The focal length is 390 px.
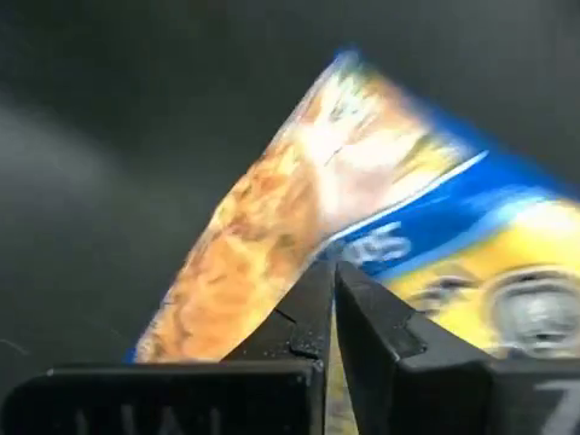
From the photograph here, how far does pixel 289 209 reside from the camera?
0.114 metres

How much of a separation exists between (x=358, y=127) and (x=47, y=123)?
135 mm

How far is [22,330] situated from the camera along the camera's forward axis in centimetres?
16.6

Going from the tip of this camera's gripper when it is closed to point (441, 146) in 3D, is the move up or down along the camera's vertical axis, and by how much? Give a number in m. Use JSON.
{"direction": "up", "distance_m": 0.039}

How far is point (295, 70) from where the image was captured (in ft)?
0.495

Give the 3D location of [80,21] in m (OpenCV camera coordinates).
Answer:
(-0.089, -0.083, 0.168)

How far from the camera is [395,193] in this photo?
0.111 meters

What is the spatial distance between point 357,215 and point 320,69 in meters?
0.069

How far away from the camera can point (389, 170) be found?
11.1 cm

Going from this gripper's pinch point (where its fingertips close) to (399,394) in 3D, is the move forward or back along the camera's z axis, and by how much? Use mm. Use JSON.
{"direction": "back", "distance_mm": 52}

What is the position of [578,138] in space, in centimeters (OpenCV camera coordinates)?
(10.0, -2.7, 13.2)

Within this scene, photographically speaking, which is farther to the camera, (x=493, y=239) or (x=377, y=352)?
(x=493, y=239)

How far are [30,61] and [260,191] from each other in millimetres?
131

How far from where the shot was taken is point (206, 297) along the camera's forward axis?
120 mm

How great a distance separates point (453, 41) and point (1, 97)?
0.616 ft

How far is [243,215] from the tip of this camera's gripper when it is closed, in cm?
3.5

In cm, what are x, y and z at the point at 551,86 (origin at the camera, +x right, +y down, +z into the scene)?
(9.2, -4.6, 13.4)

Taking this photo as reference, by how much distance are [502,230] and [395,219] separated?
0.034 meters

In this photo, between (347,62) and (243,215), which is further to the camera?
(347,62)

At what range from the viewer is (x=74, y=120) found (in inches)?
6.56

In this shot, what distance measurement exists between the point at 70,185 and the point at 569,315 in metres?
0.188

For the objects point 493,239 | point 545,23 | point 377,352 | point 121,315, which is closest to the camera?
point 377,352

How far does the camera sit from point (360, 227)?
109 mm

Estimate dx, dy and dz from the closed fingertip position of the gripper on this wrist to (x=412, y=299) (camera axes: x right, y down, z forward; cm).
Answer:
(2.1, 0.5, 0.4)

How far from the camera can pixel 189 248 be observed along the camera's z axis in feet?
0.510

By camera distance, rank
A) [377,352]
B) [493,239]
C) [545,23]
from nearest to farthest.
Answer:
[377,352]
[493,239]
[545,23]

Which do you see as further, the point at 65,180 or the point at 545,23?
the point at 65,180
